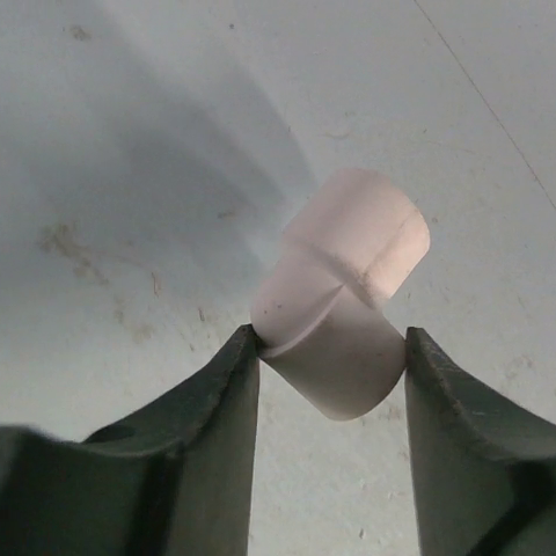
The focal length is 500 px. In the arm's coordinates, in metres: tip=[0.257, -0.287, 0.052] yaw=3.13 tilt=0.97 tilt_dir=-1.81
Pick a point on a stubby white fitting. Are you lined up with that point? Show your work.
Stubby white fitting: at (356, 236)
Where the gripper would land if lowered vertically: (339, 338)
Gap right in the image ≈ 0.001 m
Gap up in the image ≈ 0.029 m
Image right, in the arm's axes = (cos(yaw), sin(yaw)) = (cos(3.13), sin(3.13)) = (-1.000, 0.012)
Image up, in the arm's axes = (-sin(yaw), cos(yaw)) = (-0.012, -1.000)
Move = gap right × image right + gap up × image up = 0.001 × (-1.000, 0.012) + 0.029 × (-0.012, -1.000) = (-0.001, -0.029) m
Target = tip + move = (0.257, -0.287) + (-0.001, -0.029) = (0.256, -0.316) m
Distance to move = √((-0.001)² + (-0.029)²) = 0.029 m
Lined up (within 0.02 m)? 0.029 ≥ 0.02, so no
